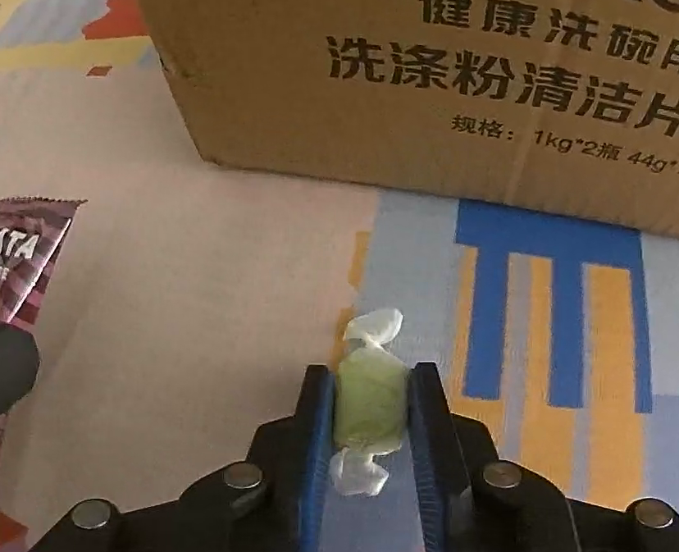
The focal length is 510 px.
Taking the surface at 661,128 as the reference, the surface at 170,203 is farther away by 6.7 cm.
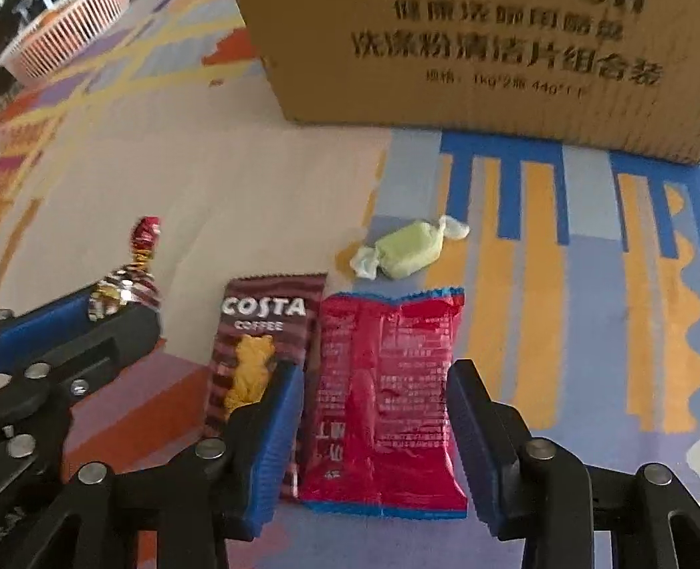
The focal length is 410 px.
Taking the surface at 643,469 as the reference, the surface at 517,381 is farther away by 7.5 cm.
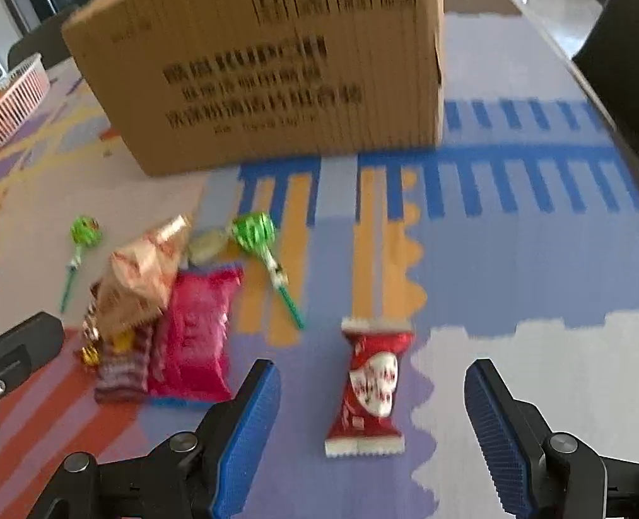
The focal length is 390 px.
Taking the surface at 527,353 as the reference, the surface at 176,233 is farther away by 4.2 cm.
